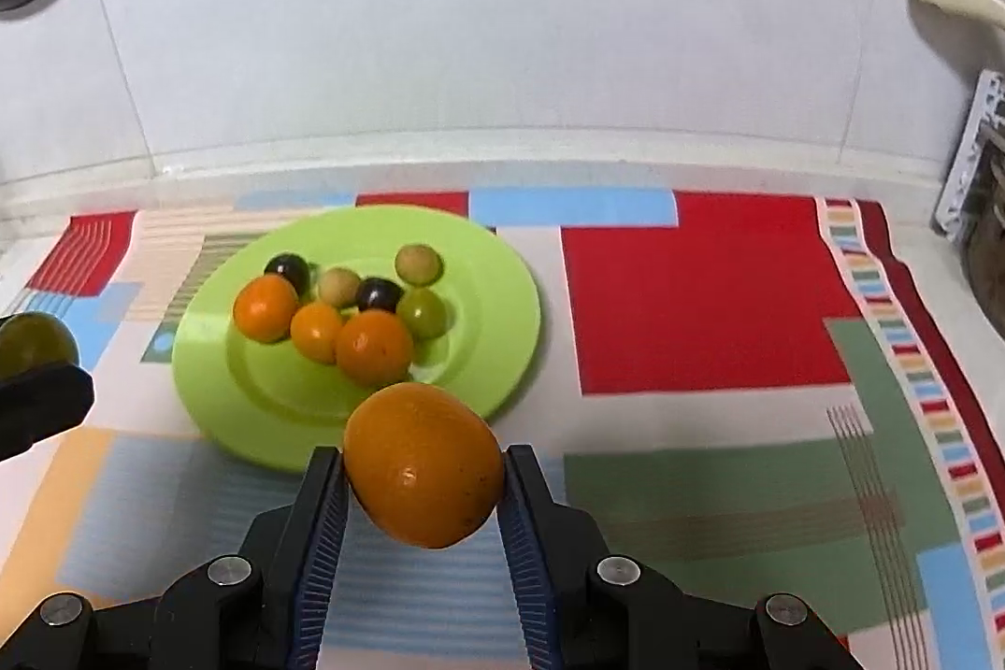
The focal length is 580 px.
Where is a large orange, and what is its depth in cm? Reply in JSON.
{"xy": [421, 455], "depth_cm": 10.1}
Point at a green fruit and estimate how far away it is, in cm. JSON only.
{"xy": [421, 307], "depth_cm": 32.3}
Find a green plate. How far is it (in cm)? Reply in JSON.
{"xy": [260, 400], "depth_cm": 30.4}
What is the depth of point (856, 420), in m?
0.255
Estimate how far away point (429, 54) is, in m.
0.376
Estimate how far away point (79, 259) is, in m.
0.440
